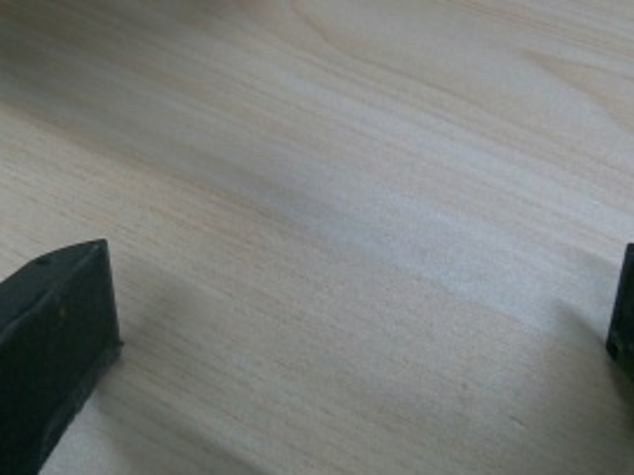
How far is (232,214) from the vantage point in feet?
0.367

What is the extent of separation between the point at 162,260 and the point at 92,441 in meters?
0.036

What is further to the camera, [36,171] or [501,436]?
[36,171]

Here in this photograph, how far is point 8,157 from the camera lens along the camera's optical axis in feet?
0.385

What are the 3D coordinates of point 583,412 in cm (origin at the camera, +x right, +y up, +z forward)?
(5.0, -3.3, 9.6)

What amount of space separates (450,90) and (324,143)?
0.036m

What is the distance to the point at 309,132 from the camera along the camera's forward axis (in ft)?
0.398

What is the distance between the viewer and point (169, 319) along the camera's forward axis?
10.2cm

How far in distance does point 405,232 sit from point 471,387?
34 millimetres

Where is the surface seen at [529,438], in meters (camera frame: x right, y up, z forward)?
(0.039, -0.037, 0.094)

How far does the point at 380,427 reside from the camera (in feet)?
0.309

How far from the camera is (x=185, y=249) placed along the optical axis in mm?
108

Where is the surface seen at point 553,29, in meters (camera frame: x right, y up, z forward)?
(0.064, 0.057, 0.137)

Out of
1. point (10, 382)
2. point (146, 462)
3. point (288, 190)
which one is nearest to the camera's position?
point (10, 382)

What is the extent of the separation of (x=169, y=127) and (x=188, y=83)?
14 millimetres

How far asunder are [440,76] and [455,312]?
6.2 cm

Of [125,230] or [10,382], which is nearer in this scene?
[10,382]

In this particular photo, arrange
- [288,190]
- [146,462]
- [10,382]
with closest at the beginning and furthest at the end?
[10,382] < [146,462] < [288,190]

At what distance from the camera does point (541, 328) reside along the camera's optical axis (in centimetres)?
10.2

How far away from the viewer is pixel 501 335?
101mm

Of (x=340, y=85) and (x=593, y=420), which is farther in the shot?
(x=340, y=85)

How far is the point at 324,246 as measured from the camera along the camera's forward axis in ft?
0.357
